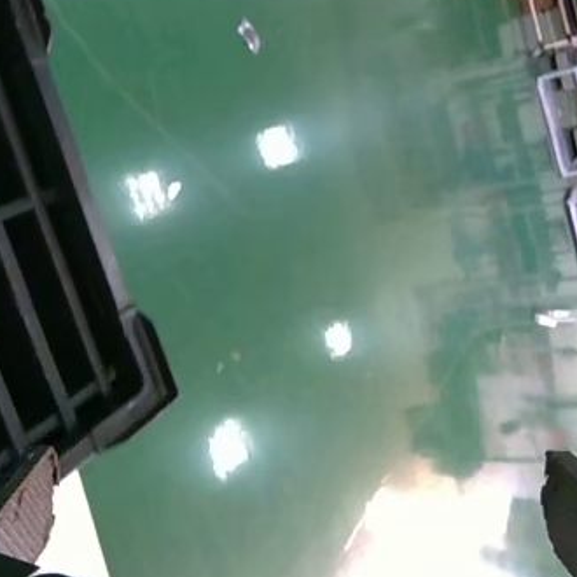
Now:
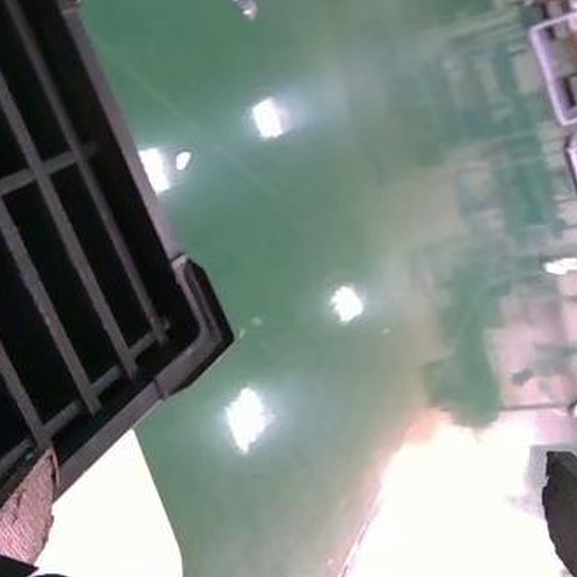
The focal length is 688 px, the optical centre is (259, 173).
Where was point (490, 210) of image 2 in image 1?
[485, 256]
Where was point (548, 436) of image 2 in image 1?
[531, 491]
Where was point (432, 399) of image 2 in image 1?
[413, 445]
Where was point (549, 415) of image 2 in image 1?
[534, 470]
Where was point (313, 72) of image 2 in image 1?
[314, 109]
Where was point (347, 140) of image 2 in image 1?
[343, 179]
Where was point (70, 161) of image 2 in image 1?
[27, 207]
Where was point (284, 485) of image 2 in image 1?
[251, 525]
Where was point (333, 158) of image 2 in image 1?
[327, 195]
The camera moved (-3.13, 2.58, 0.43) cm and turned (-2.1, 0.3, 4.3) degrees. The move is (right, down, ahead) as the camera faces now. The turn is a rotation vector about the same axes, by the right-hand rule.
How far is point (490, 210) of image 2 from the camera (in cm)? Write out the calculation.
Same point in image 1: (485, 256)
Lens distortion: small
Without the rotation = (485, 256) rotated by (2.1, -0.3, -4.3) degrees = (485, 213)
Disparity in x = 485 - 490 = -5 px, too small to triangulate
Estimated depth ~ 406.7 cm
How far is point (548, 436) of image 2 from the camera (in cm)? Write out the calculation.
Same point in image 1: (531, 491)
Lens distortion: small
Without the rotation = (531, 491) rotated by (2.1, -0.3, -4.3) degrees = (544, 440)
Disparity in x = 544 - 548 = -4 px, too small to triangulate
Estimated depth ~ 402.0 cm
